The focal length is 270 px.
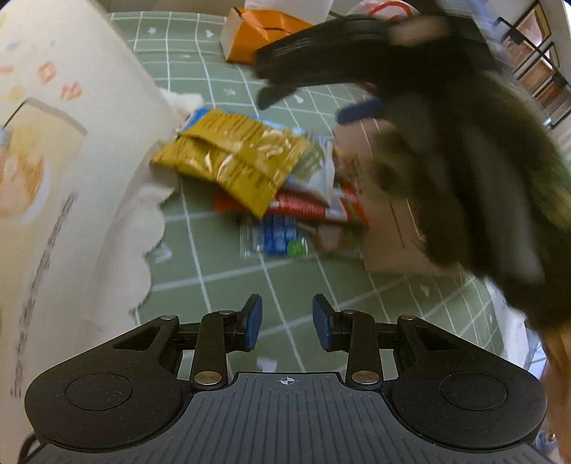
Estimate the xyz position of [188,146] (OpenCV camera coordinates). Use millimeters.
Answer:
(-74, -68, 186)

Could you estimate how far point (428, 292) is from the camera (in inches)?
10.61

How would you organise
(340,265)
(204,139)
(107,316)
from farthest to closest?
(340,265), (204,139), (107,316)

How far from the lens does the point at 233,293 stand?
18.5 centimetres

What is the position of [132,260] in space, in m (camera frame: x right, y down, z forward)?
(-0.106, 0.017, 0.162)

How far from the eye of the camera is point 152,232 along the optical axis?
6.95 inches

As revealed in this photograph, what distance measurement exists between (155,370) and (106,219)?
0.12 m

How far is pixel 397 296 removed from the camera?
24.7cm

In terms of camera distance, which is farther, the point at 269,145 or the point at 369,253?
the point at 369,253

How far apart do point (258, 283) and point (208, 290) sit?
0.04m

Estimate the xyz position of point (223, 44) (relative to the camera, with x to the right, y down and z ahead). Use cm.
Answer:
(-9.9, -30.1, 33.2)

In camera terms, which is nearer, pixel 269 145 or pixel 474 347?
pixel 474 347

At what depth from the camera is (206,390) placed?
0.06m

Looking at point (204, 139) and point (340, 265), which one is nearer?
point (204, 139)

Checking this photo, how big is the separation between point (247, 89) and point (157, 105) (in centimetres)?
15.5

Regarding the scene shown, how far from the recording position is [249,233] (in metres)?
0.21

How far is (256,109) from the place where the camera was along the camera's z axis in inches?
11.44

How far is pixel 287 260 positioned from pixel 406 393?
16.8cm

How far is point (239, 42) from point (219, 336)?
0.37m

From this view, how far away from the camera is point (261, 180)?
0.19 m

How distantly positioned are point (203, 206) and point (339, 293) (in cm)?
13.4

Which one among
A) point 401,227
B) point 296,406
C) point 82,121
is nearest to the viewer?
point 296,406

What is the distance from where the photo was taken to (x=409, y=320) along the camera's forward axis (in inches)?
3.49
